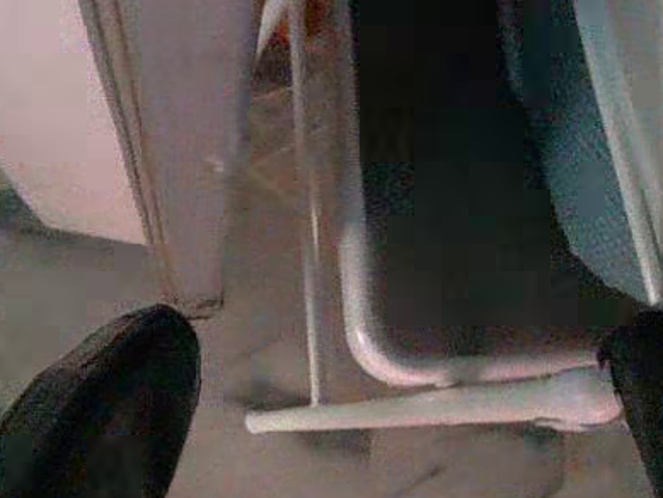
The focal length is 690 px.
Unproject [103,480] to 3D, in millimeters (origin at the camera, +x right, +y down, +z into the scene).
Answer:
(-22, 23, 67)

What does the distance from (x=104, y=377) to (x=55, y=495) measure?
0.016 m

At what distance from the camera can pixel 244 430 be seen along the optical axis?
28.42 inches

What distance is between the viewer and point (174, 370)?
8.9 centimetres

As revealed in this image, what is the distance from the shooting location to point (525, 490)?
2.531ft

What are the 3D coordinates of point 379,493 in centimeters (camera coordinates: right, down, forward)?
(5.2, 26.9, 73.9)

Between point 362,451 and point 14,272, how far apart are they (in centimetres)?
41.1

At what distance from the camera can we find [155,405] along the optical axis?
0.080m

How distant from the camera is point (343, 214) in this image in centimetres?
35.7

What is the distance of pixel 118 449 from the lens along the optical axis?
7.0 cm

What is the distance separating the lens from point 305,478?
72.7 cm

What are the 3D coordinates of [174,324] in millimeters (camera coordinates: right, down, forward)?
(-22, 11, 95)

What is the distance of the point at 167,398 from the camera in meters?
0.084

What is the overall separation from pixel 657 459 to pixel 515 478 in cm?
75.1

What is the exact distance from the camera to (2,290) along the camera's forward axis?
711mm
